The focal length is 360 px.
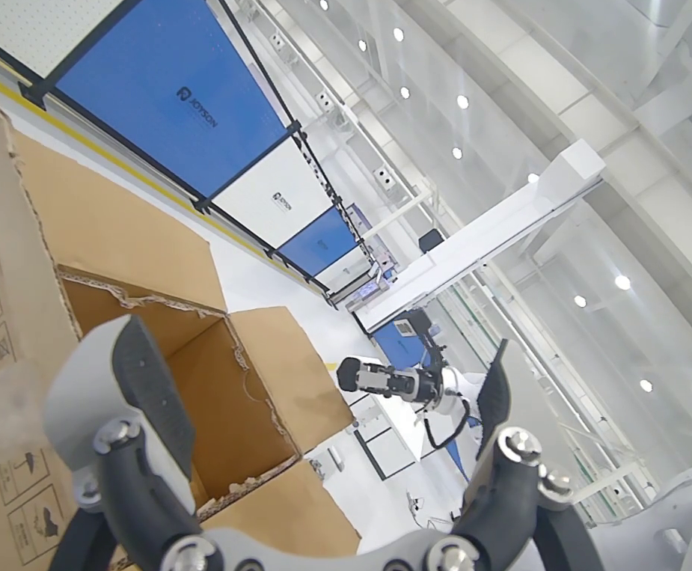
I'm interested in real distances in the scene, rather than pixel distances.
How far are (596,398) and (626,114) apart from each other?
4.458 metres

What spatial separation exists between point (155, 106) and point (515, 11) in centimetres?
499.2

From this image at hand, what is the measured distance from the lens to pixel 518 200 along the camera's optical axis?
5096 mm

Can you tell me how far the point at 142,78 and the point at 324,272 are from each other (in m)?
3.474

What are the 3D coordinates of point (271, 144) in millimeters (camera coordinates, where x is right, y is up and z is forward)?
(-596, 1124, 2928)

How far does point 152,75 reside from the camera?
2.062 metres

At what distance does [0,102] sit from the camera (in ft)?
5.040

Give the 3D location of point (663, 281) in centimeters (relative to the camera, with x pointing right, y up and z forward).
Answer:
(436.5, 7.0, 497.1)

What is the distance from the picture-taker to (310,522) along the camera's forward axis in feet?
1.145

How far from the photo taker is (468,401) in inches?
21.54

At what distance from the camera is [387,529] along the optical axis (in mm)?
2454

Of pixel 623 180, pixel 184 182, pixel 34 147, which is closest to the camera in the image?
pixel 34 147

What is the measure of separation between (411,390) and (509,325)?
22.735ft

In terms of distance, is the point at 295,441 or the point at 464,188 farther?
the point at 464,188

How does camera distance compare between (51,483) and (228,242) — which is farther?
(228,242)

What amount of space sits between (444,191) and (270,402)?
692.6 centimetres

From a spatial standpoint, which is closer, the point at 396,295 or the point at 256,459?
the point at 256,459

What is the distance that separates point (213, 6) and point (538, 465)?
2720 millimetres

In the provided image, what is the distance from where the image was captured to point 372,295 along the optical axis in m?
6.389

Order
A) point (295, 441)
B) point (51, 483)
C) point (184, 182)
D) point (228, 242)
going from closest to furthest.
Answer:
point (51, 483) → point (295, 441) → point (184, 182) → point (228, 242)

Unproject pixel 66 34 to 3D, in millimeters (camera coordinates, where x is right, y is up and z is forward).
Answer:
(-1361, 1230, 1687)

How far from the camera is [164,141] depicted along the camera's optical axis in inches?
95.55

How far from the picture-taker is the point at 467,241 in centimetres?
550.3
